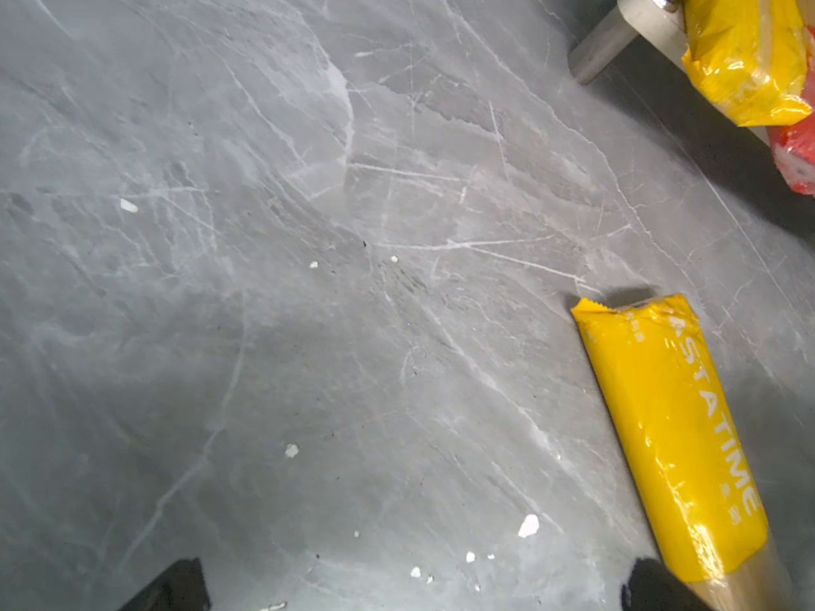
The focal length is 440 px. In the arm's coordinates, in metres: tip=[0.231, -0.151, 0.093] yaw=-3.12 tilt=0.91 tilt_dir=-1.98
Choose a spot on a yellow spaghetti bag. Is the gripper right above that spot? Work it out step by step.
Yellow spaghetti bag: pixel (746, 62)
Where the gripper would land: (319, 545)
Error right in the picture ≈ 0.187 m
Error up in the picture ≈ 0.223 m
Picture right, in the arm's axes = (cos(yaw), sin(yaw)) = (cos(-3.12), sin(-3.12)) = (-1.000, -0.022)
Picture up, in the arm's axes = (-sin(yaw), cos(yaw)) = (0.022, -1.000)
Move = error right × picture right + error up × picture up = 0.187 × (-1.000, -0.022) + 0.223 × (0.022, -1.000) = (-0.182, -0.227) m
New position = tip + move = (0.231, -0.151) + (-0.182, -0.227) = (0.049, -0.378) m
Length of the move = √((-0.182)² + (-0.227)²) = 0.291 m
Lined up (within 0.02 m)? 0.291 ≥ 0.02, so no
